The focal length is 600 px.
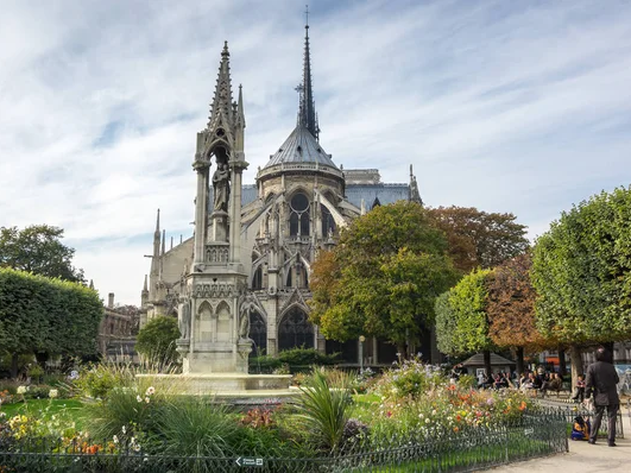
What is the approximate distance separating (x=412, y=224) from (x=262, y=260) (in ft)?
79.0

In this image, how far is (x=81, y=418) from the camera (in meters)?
8.09

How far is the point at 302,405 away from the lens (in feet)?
27.6

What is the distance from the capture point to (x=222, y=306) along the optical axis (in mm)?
13404

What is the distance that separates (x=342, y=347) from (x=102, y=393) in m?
44.1

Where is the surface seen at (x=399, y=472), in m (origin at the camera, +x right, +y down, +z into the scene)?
(1.04, 2.90, 7.37)

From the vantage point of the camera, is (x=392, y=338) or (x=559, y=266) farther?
(x=392, y=338)

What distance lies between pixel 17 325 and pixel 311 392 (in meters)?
22.5

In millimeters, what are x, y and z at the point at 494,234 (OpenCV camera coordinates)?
(14314, -144, 47907)

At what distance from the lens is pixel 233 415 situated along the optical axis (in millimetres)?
7717

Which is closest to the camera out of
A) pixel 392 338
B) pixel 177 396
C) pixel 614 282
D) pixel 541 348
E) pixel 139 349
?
pixel 177 396

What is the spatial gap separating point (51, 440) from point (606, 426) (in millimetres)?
11193

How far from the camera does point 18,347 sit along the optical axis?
27.2 m

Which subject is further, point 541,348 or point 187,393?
point 541,348

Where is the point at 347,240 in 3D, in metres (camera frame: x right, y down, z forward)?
(2.08, 0.27, 38.85)

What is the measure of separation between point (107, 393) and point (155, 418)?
33.6 inches

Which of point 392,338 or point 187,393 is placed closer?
point 187,393

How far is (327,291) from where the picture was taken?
40144 millimetres

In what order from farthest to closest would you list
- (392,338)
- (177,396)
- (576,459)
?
(392,338), (576,459), (177,396)

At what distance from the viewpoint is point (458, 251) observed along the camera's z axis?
45252 mm

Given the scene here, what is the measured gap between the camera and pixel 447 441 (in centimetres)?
834

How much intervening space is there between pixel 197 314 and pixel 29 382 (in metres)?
13.9

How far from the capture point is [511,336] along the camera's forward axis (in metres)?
25.8
